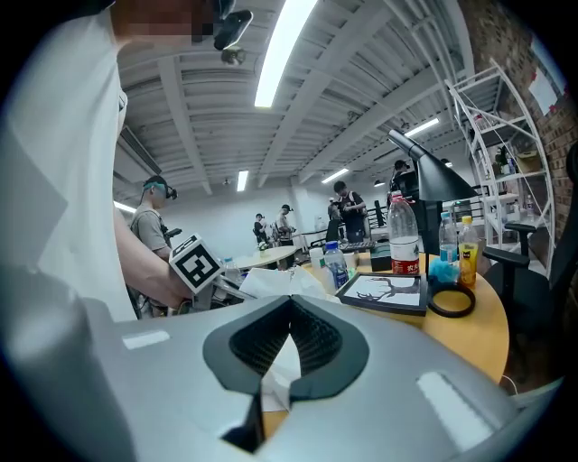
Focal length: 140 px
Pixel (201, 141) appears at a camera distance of 209 centimetres.
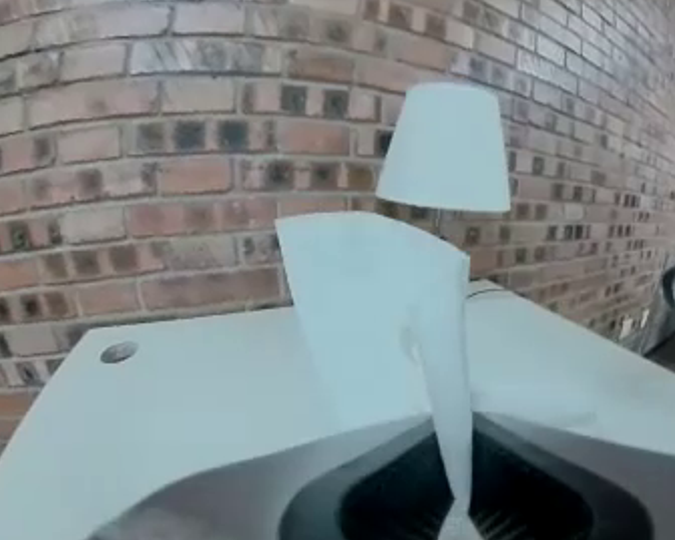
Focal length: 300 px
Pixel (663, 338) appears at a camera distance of 124 centimetres.
